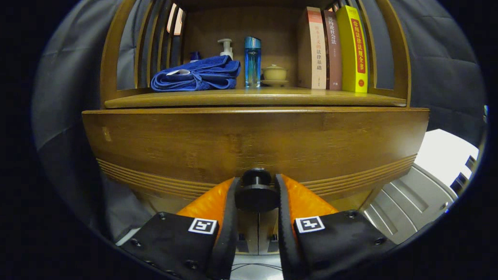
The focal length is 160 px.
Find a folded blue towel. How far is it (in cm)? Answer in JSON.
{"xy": [196, 75], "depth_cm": 26.8}
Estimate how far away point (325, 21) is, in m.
0.318
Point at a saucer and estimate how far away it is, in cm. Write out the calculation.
Position in the image: (275, 83)
Endpoints: (262, 83), (285, 83)
Size in the image = 285 - 262 = 23 px
Actual size: about 7.0 cm
Distance = focal length * actual size / size in the image = 160 * 7.0 / 23 = 48.7 cm
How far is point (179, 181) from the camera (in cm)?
15.7
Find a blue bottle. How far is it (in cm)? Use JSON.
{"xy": [252, 62], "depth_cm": 45.4}
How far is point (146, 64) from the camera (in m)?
0.305
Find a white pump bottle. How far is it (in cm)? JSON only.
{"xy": [225, 47], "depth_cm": 46.1}
